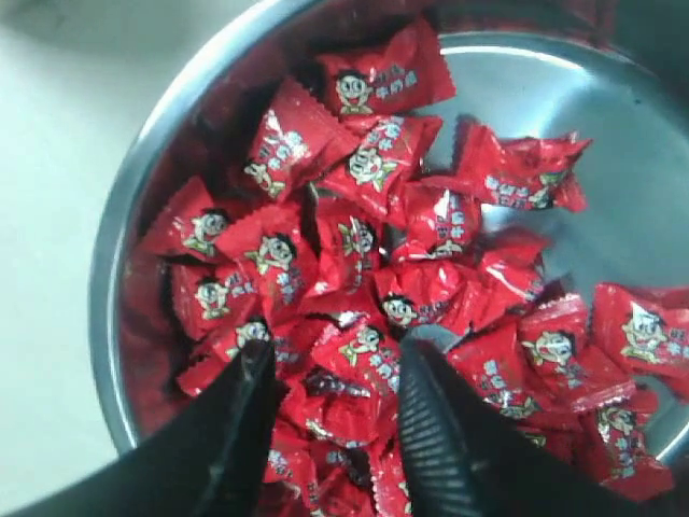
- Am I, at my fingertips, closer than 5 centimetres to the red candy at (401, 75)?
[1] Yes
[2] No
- 2
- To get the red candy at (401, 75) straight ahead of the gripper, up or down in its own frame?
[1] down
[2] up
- 2
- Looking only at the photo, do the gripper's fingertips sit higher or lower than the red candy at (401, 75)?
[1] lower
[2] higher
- 1
